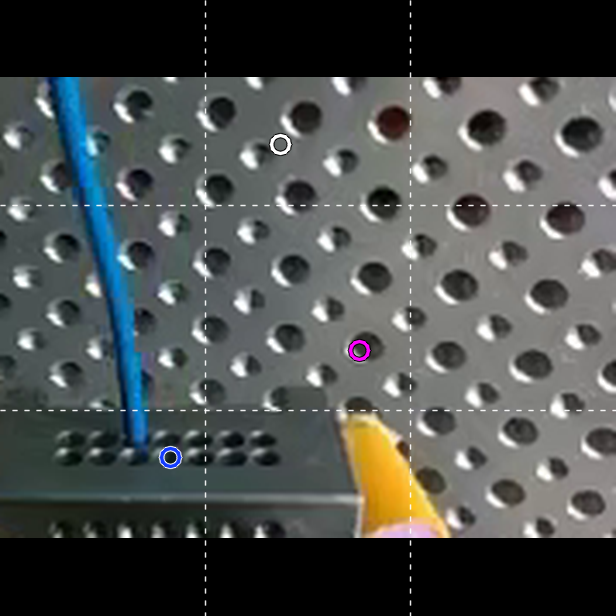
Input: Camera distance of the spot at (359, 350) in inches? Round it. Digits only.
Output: 11
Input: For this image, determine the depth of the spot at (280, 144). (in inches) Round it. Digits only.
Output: 10
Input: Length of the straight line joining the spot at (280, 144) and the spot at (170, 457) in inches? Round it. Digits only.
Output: 6
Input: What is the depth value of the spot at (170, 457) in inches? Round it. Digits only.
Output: 4
